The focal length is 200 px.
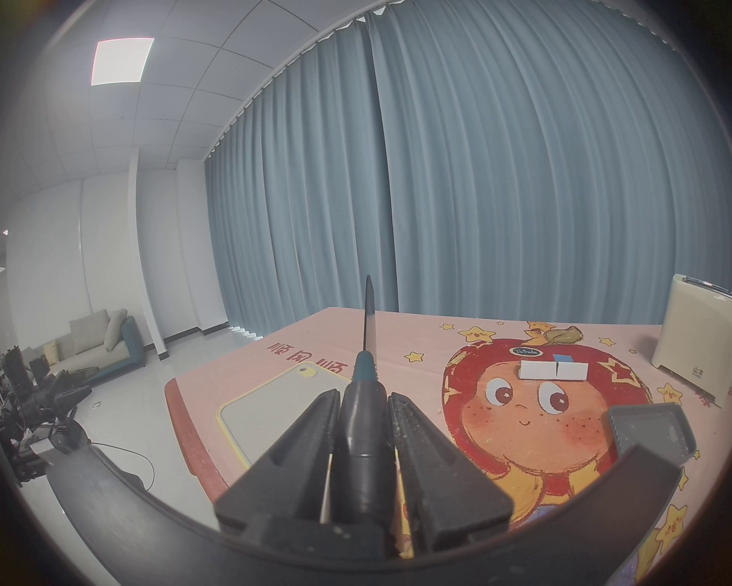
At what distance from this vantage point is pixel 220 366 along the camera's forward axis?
379 mm

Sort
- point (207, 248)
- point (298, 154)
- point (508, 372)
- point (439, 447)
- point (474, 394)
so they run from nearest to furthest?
1. point (439, 447)
2. point (474, 394)
3. point (508, 372)
4. point (298, 154)
5. point (207, 248)

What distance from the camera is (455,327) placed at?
461 mm

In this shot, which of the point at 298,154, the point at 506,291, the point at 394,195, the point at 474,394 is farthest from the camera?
the point at 298,154

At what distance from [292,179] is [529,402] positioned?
176.4 cm

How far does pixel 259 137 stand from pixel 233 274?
1695 mm

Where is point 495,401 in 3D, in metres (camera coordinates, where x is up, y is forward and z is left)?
(-0.147, 0.219, -0.175)

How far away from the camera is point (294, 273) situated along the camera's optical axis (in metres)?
1.627

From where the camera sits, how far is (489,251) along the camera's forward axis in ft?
2.751

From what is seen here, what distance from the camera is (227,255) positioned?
2.344m

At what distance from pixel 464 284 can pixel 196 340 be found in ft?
11.709

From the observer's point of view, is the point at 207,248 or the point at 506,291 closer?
the point at 506,291

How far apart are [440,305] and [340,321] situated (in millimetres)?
635

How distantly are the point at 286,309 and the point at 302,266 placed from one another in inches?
20.73

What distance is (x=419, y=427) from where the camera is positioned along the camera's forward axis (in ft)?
0.202

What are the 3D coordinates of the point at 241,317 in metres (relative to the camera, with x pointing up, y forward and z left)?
(-0.355, 2.526, 1.773)

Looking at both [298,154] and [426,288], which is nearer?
[426,288]

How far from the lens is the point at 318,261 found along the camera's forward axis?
1.452 meters

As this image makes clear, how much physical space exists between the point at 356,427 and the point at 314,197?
150.8 centimetres

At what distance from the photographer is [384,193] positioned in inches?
40.53

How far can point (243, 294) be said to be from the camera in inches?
90.54

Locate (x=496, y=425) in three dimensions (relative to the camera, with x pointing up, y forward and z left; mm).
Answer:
(-159, 183, -157)
